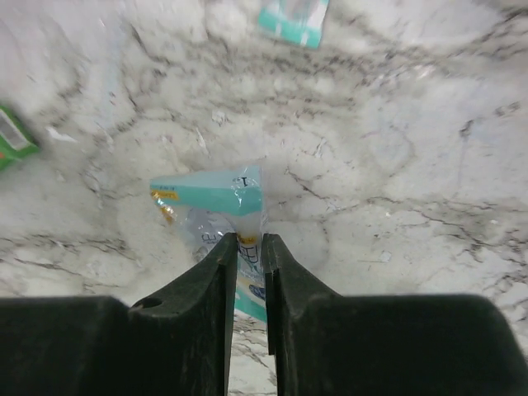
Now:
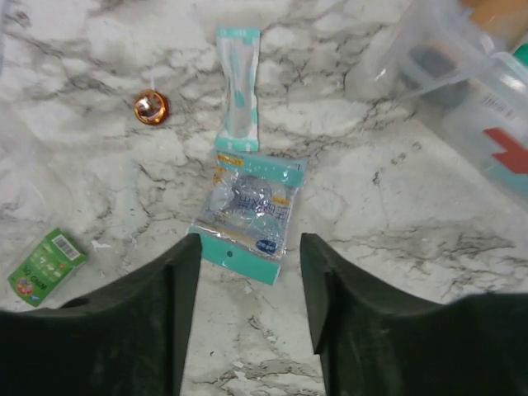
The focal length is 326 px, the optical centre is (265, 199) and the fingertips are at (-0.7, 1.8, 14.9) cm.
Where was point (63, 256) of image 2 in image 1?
[2, 140]
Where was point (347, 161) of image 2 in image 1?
[437, 95]
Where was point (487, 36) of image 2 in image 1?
out of view
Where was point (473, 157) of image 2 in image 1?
out of view
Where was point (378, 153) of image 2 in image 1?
[483, 93]
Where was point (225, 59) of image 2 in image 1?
out of view
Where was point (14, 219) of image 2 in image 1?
out of view
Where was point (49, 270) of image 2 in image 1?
out of view
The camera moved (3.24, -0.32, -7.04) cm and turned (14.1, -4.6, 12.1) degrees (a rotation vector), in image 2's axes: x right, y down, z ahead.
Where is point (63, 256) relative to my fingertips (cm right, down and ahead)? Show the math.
In image 1: (2, 140)
Lens distortion: small
Without the rotation = (2, 140) rotated by (-14.1, 4.6, -12.1) degrees = (43, 272)
Parallax in x = 43 - 63 = -20 px
Pixels from centre = 43 - 265 = -222 px
Depth = (focal length × move right - pixels from centre × move ahead) / parallax = (326 × 3.24 - (-222) × (-7.04)) / (-20) = (1056.24 - 1562.88) / (-20) = -506.64 / (-20) = 25.3 cm
Right of the camera ≈ -15.9 cm
Down from the camera ≈ 4.5 cm
Offset = (right, down, depth) - fingertips = (-15.9, 4.5, 25.3) - (-0.7, 1.8, 14.9) = (-15.2, 2.7, 10.4) cm
Is that point where the fingertips would close? no
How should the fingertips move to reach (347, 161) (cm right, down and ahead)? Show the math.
In image 1: (437, 95)
Lens distortion: small
Without the rotation = (437, 95) rotated by (-14.1, 4.6, -12.1) degrees = (443, 140)
Parallax in x = 443 - 347 = 96 px
Pixels from centre = 443 - 265 = 178 px
Depth = (focal length × move right - pixels from centre × move ahead) / parallax = (326 × 3.24 - 178 × (-7.04)) / 96 = (1056.24 - (-1253.12)) / 96 = 2309.36 / 96 = 24.1 cm
Right of the camera = (x - centre x) × depth / focal length = (347 - 265) × 24.1 / 326 = 6.1 cm
Down from the camera = (y - centre y) × depth / focal length = (161 - 199) × 24.1 / 326 = -2.8 cm
Offset = (right, down, depth) - fingertips = (6.1, -2.8, 24.1) - (-0.7, 1.8, 14.9) = (6.8, -4.6, 9.2) cm
Is that point where the fingertips would close? no
